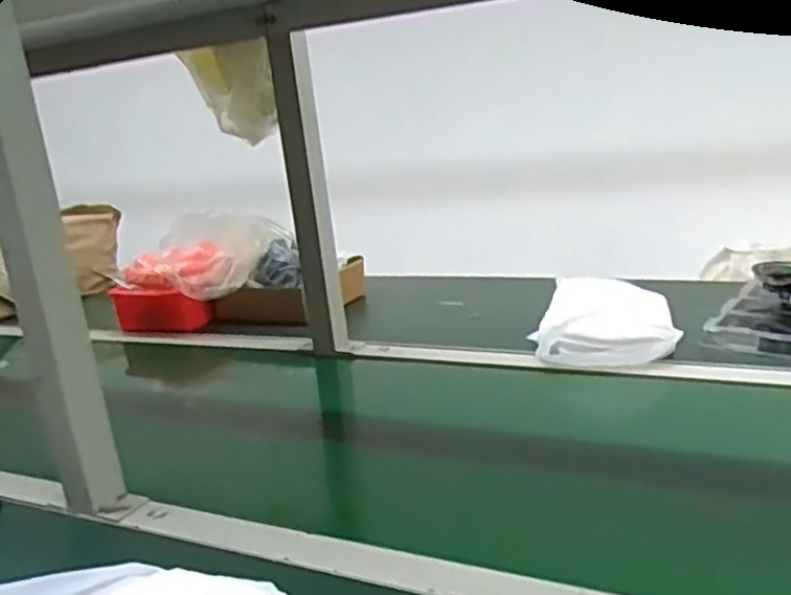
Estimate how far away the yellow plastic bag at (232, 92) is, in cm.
99.9
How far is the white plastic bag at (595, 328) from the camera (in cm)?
103.8
